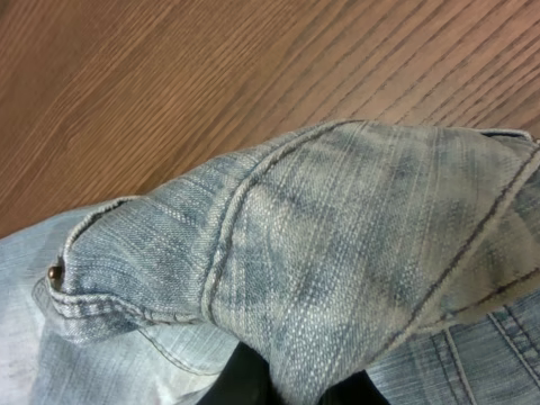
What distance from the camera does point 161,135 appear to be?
273 millimetres

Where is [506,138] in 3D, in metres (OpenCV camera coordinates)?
(0.116, -0.031, 0.171)

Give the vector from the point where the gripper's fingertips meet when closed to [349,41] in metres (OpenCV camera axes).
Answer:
(0.041, -0.130, 0.117)

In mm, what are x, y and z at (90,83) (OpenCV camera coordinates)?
(-148, -98, 311)

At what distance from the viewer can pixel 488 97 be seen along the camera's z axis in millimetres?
177

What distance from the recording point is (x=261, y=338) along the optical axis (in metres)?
0.077

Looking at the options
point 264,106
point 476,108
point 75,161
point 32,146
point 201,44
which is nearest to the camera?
point 476,108

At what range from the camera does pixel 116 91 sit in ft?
0.973

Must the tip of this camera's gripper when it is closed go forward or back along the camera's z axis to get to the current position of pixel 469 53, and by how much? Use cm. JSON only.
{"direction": "forward", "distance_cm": 8.7}

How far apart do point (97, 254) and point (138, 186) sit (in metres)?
0.166

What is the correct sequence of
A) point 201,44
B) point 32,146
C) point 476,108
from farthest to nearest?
point 32,146
point 201,44
point 476,108

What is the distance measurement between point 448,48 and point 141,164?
0.719 feet

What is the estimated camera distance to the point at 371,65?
205mm

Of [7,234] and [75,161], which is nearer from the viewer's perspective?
[75,161]

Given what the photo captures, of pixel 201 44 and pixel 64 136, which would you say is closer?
pixel 201 44

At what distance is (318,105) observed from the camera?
218 millimetres

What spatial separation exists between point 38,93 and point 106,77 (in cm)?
8.6

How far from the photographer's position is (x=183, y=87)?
0.266 metres

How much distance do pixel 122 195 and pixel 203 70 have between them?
0.371 feet

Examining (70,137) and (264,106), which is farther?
(70,137)

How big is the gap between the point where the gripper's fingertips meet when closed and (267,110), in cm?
16.8

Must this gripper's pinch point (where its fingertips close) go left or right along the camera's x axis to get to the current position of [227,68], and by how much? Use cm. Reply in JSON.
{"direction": "left", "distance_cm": 3.4}

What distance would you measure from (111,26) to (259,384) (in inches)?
12.72

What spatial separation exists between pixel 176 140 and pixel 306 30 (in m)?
0.117

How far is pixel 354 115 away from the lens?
0.682ft

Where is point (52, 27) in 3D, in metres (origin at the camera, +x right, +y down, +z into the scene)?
(-0.195, -0.157, 0.338)

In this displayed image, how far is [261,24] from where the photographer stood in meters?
0.239
